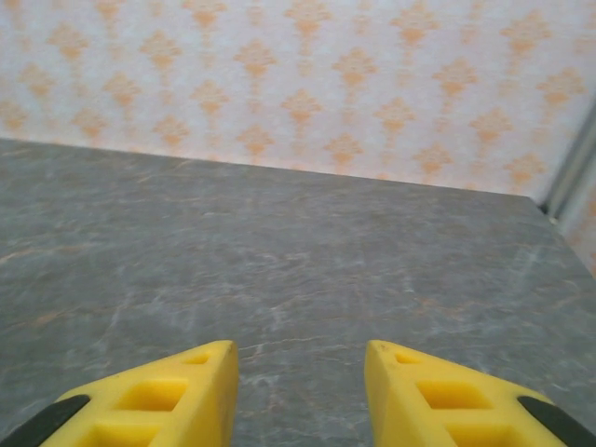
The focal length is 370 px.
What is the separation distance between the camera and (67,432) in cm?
5.4

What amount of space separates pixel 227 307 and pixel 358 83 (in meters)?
0.369

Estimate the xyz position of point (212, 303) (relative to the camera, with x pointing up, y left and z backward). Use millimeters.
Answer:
(-80, 86, -352)

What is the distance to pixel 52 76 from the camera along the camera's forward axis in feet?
1.874

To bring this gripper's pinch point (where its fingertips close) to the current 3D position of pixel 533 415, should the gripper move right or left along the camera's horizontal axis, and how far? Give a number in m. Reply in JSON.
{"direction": "right", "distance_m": 0.037}

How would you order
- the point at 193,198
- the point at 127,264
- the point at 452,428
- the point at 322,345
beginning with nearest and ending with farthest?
the point at 452,428, the point at 322,345, the point at 127,264, the point at 193,198

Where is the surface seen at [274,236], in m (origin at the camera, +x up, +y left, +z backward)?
(-0.019, 0.034, -0.445)

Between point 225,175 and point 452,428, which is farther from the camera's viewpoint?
point 225,175

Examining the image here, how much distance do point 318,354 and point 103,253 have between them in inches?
10.29

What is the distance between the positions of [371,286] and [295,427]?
0.547ft

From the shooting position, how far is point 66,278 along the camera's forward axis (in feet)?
1.197

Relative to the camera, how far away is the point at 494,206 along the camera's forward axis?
54.1 cm

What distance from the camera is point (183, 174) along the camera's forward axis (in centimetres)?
55.8

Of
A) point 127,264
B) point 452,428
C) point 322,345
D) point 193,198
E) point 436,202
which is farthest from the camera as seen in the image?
point 436,202

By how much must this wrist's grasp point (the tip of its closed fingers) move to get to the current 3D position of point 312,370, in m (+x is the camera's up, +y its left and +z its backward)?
(-0.088, -0.008, -0.206)

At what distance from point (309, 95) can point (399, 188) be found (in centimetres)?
19.7

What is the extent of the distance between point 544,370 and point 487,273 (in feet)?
0.403

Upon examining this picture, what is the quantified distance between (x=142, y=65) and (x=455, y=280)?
20.86 inches

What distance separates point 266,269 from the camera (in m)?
0.395

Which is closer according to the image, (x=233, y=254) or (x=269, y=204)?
(x=233, y=254)

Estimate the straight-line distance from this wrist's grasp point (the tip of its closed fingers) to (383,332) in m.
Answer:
0.263

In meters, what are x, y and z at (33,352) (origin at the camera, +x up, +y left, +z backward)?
(-0.109, 0.220, -0.296)

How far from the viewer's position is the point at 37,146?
1.988 ft

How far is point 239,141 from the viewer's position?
23.40 inches

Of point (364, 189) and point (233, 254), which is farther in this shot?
point (364, 189)

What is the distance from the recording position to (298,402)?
277 mm

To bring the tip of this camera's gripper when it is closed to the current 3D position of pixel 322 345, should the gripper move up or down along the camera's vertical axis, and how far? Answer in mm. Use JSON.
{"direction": "down", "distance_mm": 75}
